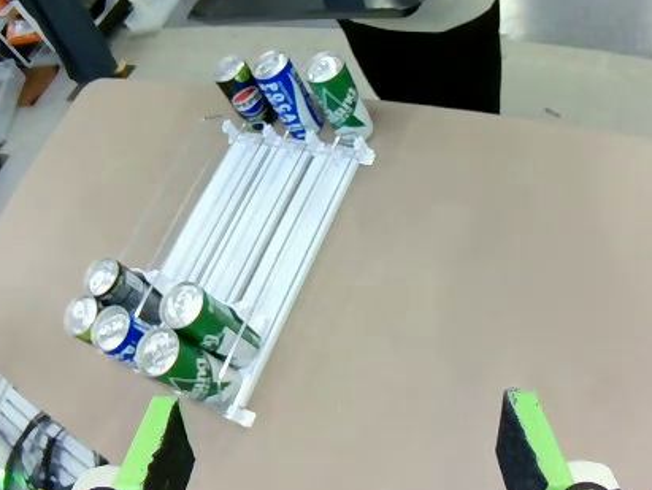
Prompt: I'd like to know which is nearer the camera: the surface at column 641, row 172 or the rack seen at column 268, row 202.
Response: surface at column 641, row 172

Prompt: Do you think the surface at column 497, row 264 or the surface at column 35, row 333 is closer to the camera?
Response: surface at column 497, row 264

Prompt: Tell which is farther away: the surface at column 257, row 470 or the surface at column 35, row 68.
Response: surface at column 35, row 68

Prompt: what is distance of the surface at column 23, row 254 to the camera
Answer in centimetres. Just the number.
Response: 93.2

